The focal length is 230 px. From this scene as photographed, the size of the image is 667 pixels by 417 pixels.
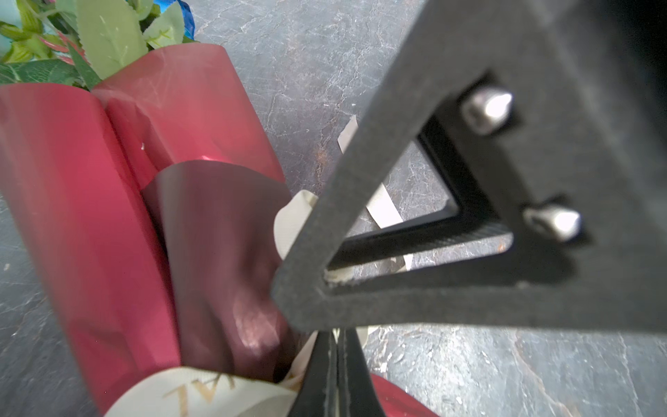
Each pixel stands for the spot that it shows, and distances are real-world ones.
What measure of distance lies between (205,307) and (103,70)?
0.171 metres

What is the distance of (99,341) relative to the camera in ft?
0.274

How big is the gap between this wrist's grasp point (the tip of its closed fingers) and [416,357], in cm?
8.3

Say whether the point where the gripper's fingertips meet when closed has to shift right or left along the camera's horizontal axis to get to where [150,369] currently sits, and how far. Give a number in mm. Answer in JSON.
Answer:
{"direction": "left", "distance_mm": 64}

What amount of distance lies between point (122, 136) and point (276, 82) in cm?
16.8

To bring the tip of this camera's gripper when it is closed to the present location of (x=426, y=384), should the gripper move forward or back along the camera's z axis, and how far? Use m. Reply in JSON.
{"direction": "forward", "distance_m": 0.046}

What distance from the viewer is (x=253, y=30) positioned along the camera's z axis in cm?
29.4

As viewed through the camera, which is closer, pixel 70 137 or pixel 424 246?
pixel 424 246

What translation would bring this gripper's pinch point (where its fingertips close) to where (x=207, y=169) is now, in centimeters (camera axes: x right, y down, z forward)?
(-5.6, -6.4, 0.7)

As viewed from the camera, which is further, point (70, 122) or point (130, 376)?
point (70, 122)

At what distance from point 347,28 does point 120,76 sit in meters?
0.287

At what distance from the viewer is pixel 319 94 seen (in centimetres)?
25.3

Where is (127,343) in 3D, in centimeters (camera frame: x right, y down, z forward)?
(-7.5, 4.7, 8.3)

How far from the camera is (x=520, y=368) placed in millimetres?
151

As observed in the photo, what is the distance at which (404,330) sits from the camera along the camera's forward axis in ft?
0.499

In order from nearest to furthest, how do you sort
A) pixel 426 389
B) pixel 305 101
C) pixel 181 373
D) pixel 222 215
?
pixel 181 373, pixel 222 215, pixel 426 389, pixel 305 101

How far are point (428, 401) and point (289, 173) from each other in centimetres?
17.4

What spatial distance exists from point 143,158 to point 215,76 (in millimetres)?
78

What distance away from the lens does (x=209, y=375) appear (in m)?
0.075

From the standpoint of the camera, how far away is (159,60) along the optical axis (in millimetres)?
147

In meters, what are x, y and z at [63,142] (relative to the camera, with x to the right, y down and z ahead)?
(-0.128, -0.025, 0.108)

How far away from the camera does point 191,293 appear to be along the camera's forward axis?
86 mm

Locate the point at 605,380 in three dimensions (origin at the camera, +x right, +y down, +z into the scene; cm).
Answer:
(17.7, 11.2, 15.5)

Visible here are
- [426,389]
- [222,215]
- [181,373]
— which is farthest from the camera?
[426,389]

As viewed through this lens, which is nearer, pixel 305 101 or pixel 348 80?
pixel 305 101

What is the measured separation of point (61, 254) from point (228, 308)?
73 mm

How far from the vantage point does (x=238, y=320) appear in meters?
0.084
